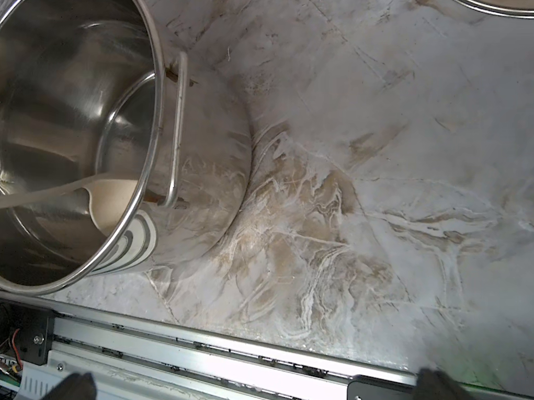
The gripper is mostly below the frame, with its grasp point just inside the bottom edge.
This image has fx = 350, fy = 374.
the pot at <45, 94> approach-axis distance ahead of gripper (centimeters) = 35.0
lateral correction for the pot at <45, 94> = left
